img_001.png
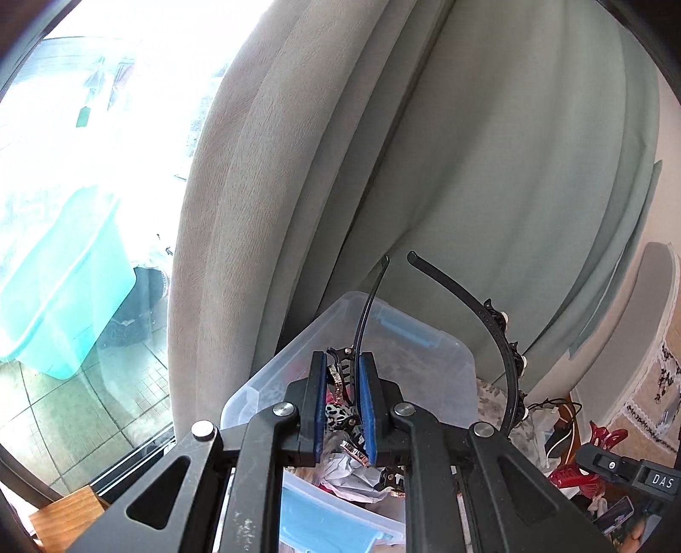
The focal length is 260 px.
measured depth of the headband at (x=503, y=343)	14.0 cm
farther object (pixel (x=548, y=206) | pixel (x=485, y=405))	pixel (x=485, y=405)
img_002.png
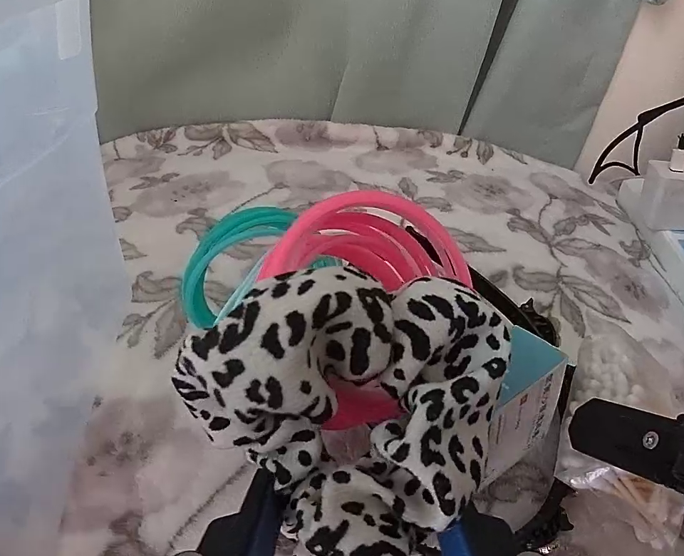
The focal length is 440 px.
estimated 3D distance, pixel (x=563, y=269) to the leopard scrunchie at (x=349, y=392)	21.5 cm
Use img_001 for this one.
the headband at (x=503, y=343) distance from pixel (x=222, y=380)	28.3 cm
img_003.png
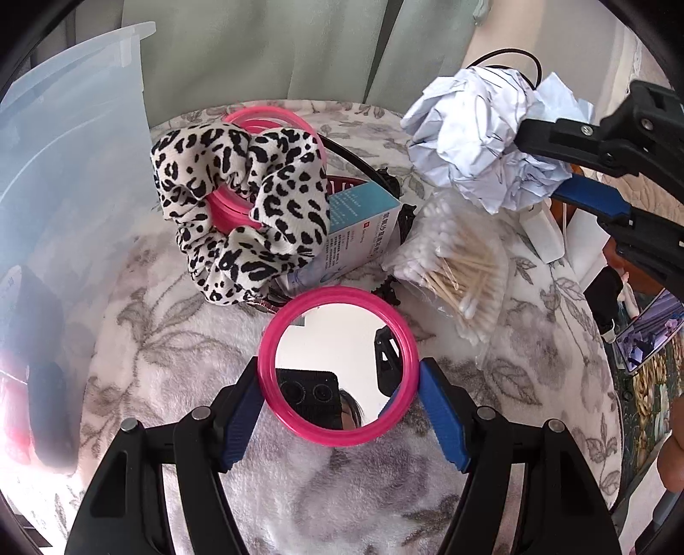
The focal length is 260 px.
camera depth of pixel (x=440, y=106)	8.0 cm
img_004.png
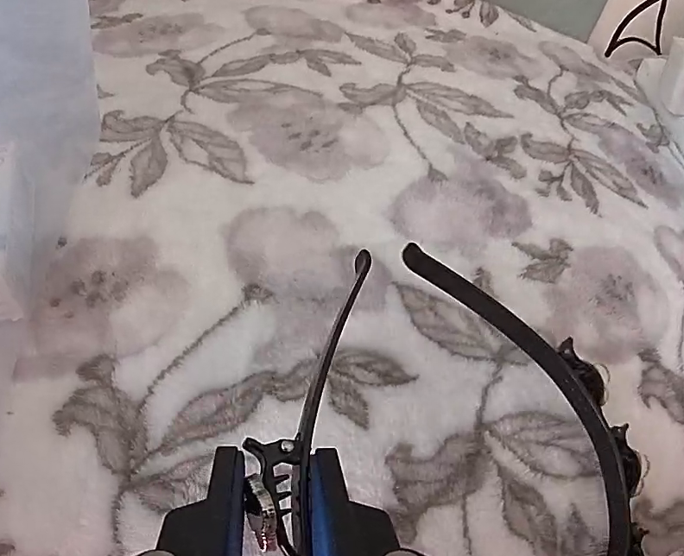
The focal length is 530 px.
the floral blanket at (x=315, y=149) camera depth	23.4 cm
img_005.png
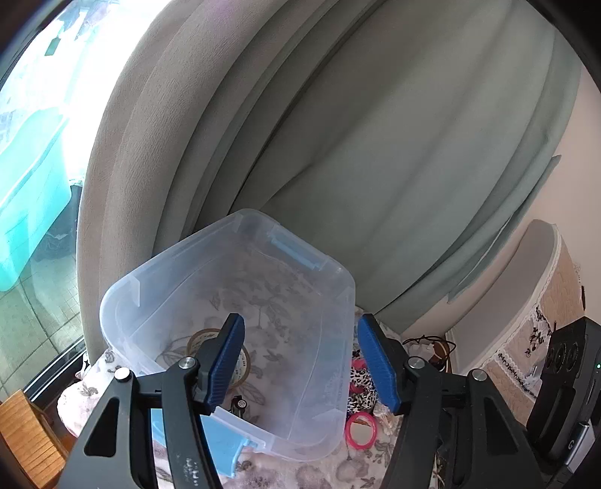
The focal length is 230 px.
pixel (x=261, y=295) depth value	46.7 cm
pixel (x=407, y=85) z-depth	31.8 cm
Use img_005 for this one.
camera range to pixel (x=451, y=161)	38.2 cm
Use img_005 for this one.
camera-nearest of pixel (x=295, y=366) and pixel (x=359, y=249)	pixel (x=295, y=366)
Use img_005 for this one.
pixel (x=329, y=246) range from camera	54.2 cm
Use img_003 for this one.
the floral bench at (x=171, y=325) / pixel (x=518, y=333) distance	24.1 cm
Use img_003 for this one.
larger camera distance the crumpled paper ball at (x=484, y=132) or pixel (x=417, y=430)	pixel (x=417, y=430)
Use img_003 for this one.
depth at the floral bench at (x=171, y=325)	14.1 cm
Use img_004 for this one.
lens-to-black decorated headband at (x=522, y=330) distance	16.8 cm
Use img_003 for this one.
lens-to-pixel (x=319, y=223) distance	10.2 cm
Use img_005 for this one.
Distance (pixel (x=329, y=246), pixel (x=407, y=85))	40.7 cm
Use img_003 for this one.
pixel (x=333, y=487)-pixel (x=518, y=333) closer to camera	pixel (x=333, y=487)
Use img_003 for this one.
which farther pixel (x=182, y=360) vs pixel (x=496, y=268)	pixel (x=496, y=268)
